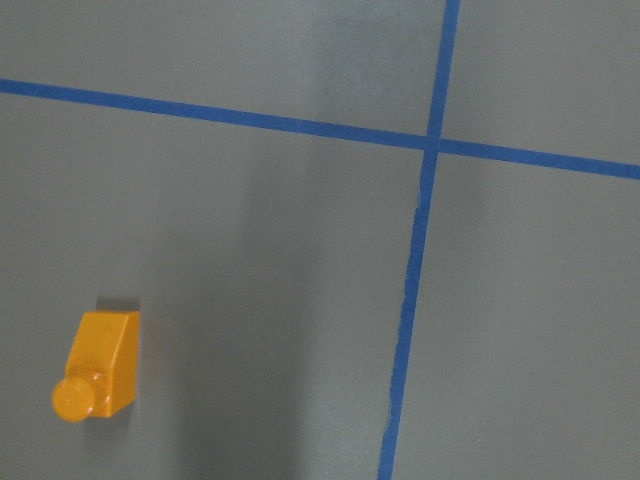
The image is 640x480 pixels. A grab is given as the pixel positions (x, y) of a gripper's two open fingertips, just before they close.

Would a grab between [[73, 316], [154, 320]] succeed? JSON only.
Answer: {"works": true}

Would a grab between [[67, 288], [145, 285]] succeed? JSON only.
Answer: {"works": false, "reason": "misses"}

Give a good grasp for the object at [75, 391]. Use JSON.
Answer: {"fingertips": [[58, 359], [137, 363]]}

